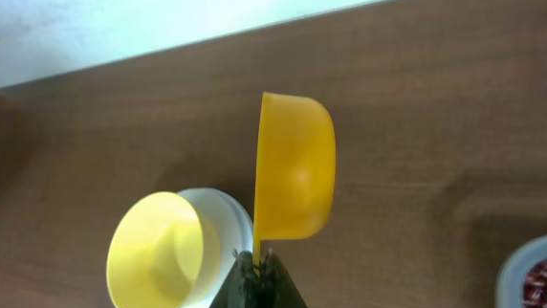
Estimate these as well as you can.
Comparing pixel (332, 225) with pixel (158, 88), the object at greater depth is pixel (158, 88).
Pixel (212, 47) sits 20 inches from the camera.
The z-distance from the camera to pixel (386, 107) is 13 inches.
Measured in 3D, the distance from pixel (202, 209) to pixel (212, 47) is 11 inches.
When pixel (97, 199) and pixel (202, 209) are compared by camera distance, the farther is pixel (97, 199).
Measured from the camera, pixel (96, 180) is 20 inches away.
